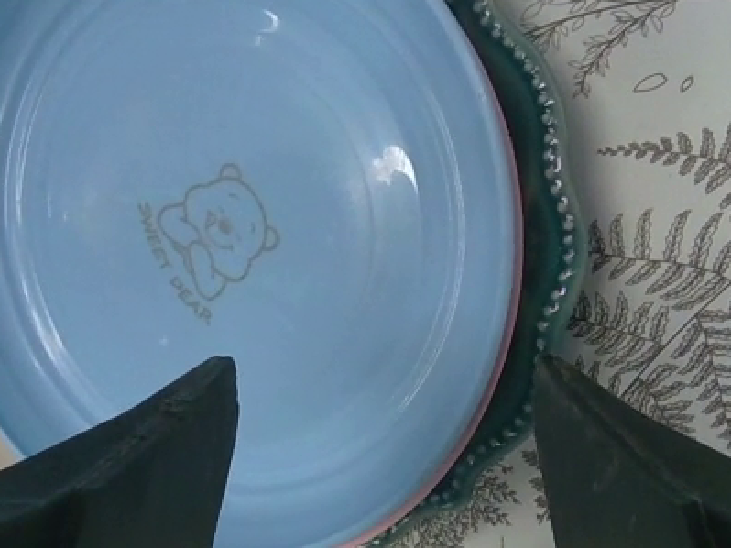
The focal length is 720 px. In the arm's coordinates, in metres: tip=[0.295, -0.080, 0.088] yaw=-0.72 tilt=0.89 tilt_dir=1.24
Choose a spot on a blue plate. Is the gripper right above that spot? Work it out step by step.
Blue plate: at (213, 131)
Going straight down, the gripper lands at: (454, 345)
Gap right in the picture ≈ -0.080 m
Gap up in the picture ≈ 0.060 m
Picture right, in the arm's axes = (cos(yaw), sin(yaw)) = (cos(-0.72), sin(-0.72)) = (0.752, -0.659)
Picture up, in the arm's axes = (-sin(yaw), cos(yaw)) = (0.659, 0.752)
Move = gap right × picture right + gap up × picture up = -0.080 × (0.752, -0.659) + 0.060 × (0.659, 0.752) = (-0.021, 0.098) m
Target = tip + move = (0.295, -0.080) + (-0.021, 0.098) = (0.274, 0.018) m
Distance to move = √((-0.021)² + 0.098²) = 0.100 m
Lined up (within 0.02 m)? 0.100 ≥ 0.02, so no
